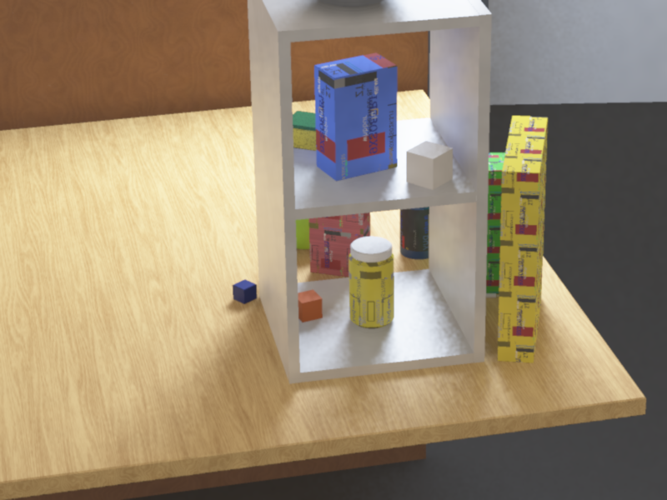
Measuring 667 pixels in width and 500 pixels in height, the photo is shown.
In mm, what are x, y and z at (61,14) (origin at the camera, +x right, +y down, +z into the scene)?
(-523, -452, 3571)

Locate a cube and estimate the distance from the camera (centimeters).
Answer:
(309, 306), 287.3 centimeters

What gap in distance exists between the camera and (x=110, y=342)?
2.87 metres

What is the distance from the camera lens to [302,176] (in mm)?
2727

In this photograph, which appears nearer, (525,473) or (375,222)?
(375,222)

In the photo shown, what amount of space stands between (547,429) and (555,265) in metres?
0.85

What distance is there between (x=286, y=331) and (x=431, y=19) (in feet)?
1.68

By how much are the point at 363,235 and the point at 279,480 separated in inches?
49.28

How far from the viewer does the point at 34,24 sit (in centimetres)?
356.8

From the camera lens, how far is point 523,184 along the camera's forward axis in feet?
8.73

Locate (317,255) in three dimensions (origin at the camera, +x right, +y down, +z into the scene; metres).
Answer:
(-0.027, 0.009, 3.052)

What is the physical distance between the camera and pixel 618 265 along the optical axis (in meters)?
5.05

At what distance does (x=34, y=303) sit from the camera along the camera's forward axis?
298.9 centimetres

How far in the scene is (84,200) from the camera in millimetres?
3344

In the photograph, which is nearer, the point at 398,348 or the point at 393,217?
the point at 398,348

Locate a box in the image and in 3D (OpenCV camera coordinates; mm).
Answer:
(356, 116), at (33, -193, 2680)

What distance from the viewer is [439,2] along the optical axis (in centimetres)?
260.2

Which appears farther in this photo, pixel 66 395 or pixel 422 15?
pixel 66 395

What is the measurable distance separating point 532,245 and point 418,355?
9.60 inches
